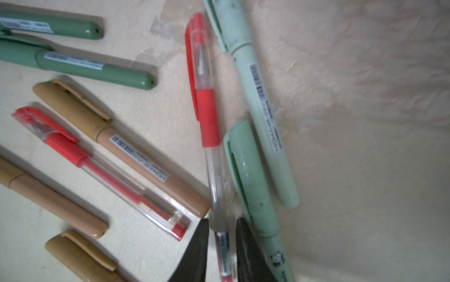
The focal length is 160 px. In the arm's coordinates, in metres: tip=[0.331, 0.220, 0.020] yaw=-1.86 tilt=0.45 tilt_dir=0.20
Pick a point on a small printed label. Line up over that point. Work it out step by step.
Small printed label: pixel (224, 246)
Spot straight below the gripper: (220, 229)
Error right in the image ≈ 0.003 m
Error up in the image ≈ -0.010 m
Image right, in the arm's axes = (cos(yaw), sin(yaw)) = (cos(-1.86), sin(-1.86)) = (-0.285, -0.958)
Image up, in the arm's axes = (-sin(yaw), cos(yaw)) = (0.958, -0.285)
Move = error right × image right + error up × image up = 0.003 × (-0.285, -0.958) + (-0.010) × (0.958, -0.285) = (-0.010, 0.000) m
New position = tip + move = (0.331, 0.220) + (-0.010, 0.000) = (0.321, 0.220) m
Length of the move = √((-0.010)² + 0.000²) = 0.010 m
Lined up already (within 0.02 m)? 0.010 < 0.02, so yes
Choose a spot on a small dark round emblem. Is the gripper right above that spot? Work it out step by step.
Small dark round emblem: pixel (277, 260)
Spot straight below the gripper: (220, 229)
Error right in the image ≈ 0.032 m
Error up in the image ≈ -0.009 m
Image right, in the arm's axes = (cos(yaw), sin(yaw)) = (cos(-1.86), sin(-1.86)) = (-0.285, -0.958)
Image up, in the arm's axes = (-sin(yaw), cos(yaw)) = (0.958, -0.285)
Move = error right × image right + error up × image up = 0.032 × (-0.285, -0.958) + (-0.009) × (0.958, -0.285) = (-0.018, -0.028) m
New position = tip + move = (0.331, 0.220) + (-0.018, -0.028) = (0.313, 0.192) m
Length of the move = √((-0.018)² + (-0.028)²) = 0.033 m
Lined up (within 0.02 m)? 0.033 ≥ 0.02, so no
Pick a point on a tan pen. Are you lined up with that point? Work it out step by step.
Tan pen: pixel (139, 156)
Spot straight below the gripper: (220, 229)
Error right in the image ≈ -0.052 m
Error up in the image ≈ 0.039 m
Image right, in the arm's axes = (cos(yaw), sin(yaw)) = (cos(-1.86), sin(-1.86)) = (-0.285, -0.958)
Image up, in the arm's axes = (-sin(yaw), cos(yaw)) = (0.958, -0.285)
Move = error right × image right + error up × image up = -0.052 × (-0.285, -0.958) + 0.039 × (0.958, -0.285) = (0.052, 0.039) m
New position = tip + move = (0.331, 0.220) + (0.052, 0.039) = (0.383, 0.259) m
Length of the move = √(0.052² + 0.039²) = 0.065 m
Lined up (within 0.02 m)? 0.065 ≥ 0.02, so no
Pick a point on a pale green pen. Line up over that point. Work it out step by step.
Pale green pen: pixel (243, 56)
Spot straight below the gripper: (220, 229)
Error right in the image ≈ 0.013 m
Error up in the image ≈ 0.088 m
Image right, in the arm's axes = (cos(yaw), sin(yaw)) = (cos(-1.86), sin(-1.86)) = (-0.285, -0.958)
Image up, in the arm's axes = (-sin(yaw), cos(yaw)) = (0.958, -0.285)
Move = error right × image right + error up × image up = 0.013 × (-0.285, -0.958) + 0.088 × (0.958, -0.285) = (0.081, -0.038) m
New position = tip + move = (0.331, 0.220) + (0.081, -0.038) = (0.412, 0.182) m
Length of the move = √(0.081² + (-0.038)²) = 0.089 m
Lined up already (within 0.02 m)? 0.089 ≥ 0.02, so no
